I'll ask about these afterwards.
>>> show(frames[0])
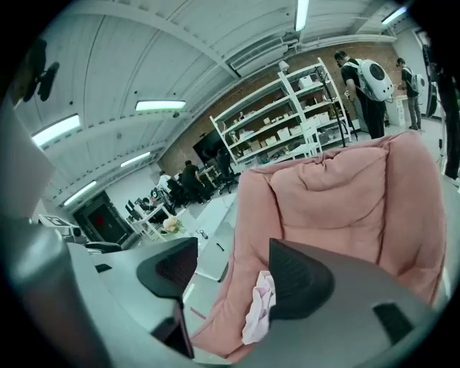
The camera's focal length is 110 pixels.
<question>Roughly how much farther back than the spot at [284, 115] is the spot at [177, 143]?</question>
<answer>2.28 meters</answer>
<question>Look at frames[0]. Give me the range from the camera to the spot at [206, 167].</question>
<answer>4.18 meters</answer>
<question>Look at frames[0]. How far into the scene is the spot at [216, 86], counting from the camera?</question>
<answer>2.74 meters</answer>
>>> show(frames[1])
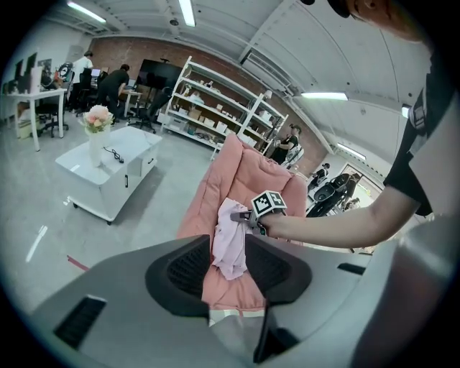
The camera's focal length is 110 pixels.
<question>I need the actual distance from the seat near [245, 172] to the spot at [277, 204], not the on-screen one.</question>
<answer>0.35 meters</answer>
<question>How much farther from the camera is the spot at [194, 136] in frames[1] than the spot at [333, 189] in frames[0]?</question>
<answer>2.69 meters</answer>
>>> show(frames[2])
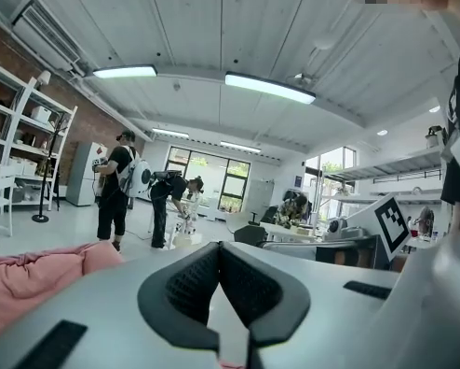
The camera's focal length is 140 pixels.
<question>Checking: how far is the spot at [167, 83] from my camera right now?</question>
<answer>2.30 meters</answer>
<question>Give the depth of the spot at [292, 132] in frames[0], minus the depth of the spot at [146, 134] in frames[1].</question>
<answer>1.27 meters</answer>
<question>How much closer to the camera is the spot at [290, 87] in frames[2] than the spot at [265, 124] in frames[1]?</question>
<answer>1.60 meters</answer>
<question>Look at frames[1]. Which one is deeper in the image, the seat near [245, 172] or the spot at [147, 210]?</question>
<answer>The spot at [147, 210]</answer>
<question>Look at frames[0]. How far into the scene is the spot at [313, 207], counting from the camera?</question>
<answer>0.29 meters</answer>
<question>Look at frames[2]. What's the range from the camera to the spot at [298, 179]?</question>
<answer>5.14 meters</answer>
